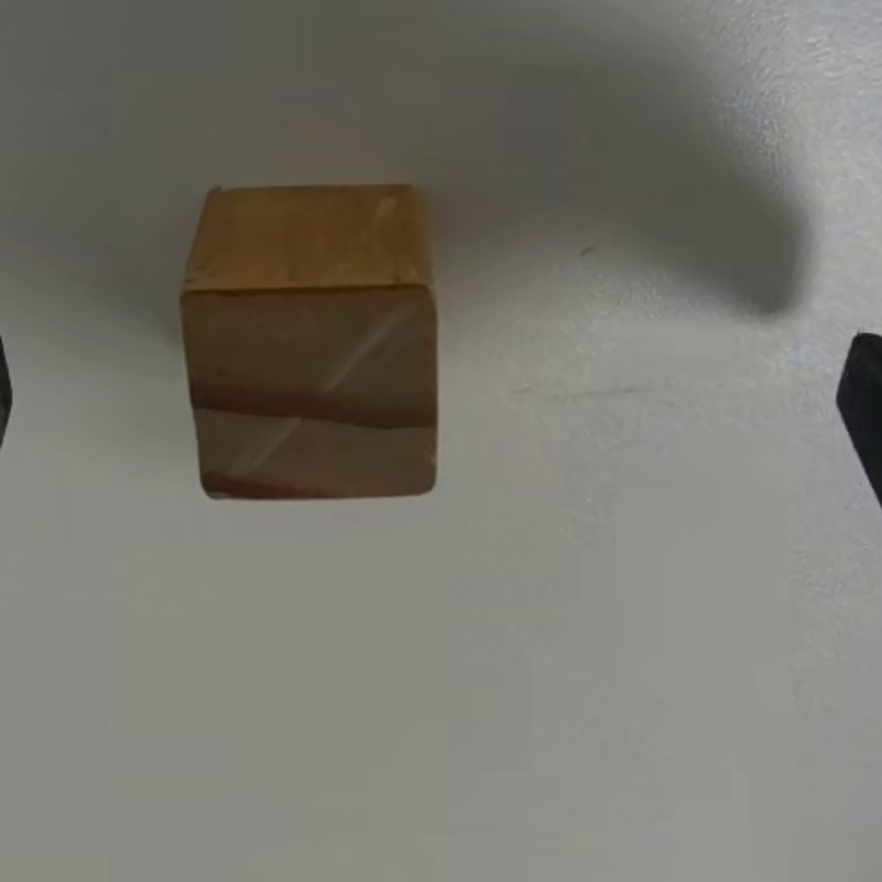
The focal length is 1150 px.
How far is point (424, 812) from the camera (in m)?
0.196
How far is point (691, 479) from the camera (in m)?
0.155
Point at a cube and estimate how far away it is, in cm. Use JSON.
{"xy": [310, 342], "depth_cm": 11.3}
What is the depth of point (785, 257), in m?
0.137
